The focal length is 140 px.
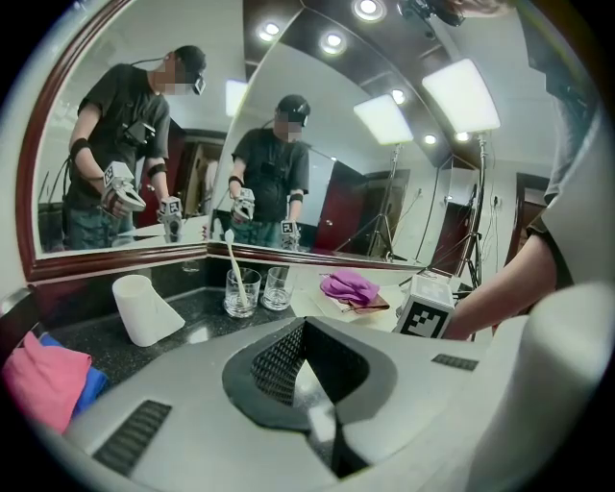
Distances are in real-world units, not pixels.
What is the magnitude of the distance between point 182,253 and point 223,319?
0.172 metres

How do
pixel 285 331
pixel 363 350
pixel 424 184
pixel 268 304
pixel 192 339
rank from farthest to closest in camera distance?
pixel 424 184, pixel 268 304, pixel 192 339, pixel 285 331, pixel 363 350

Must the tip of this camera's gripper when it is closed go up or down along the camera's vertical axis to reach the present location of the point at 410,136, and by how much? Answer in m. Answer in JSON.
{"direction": "up", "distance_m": 0.813}

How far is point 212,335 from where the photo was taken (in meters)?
0.219

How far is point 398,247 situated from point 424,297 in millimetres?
1659

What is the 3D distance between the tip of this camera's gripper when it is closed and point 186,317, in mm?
296

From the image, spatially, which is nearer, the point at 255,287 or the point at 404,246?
the point at 255,287

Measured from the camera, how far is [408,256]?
1.396 metres

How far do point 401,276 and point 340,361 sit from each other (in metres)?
0.900

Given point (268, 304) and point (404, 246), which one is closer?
point (268, 304)

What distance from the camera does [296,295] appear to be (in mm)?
445

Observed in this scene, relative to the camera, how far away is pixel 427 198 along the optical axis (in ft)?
4.115

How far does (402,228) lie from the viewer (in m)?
1.496

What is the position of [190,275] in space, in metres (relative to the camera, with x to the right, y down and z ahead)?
(-0.277, 0.079, 0.297)

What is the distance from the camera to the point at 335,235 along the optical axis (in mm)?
2101

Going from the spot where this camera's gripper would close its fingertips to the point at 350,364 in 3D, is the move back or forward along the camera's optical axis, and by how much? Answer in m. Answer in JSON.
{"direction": "back", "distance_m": 0.053}

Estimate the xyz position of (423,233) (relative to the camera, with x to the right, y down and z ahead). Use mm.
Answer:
(1264, -99, 1280)

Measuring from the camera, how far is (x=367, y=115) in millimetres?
755

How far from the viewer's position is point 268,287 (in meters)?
0.351

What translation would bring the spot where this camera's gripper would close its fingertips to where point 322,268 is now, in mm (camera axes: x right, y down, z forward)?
(54, 32, 371)

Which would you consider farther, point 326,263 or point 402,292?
point 402,292

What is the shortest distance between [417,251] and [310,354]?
1728 millimetres

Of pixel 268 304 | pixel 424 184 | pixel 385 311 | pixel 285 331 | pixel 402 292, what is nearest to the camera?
pixel 285 331

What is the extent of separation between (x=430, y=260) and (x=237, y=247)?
1.724m

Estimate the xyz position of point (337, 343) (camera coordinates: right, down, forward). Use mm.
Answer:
(18, 54, 68)

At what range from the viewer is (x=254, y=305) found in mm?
318

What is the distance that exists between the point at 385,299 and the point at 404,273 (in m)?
0.323
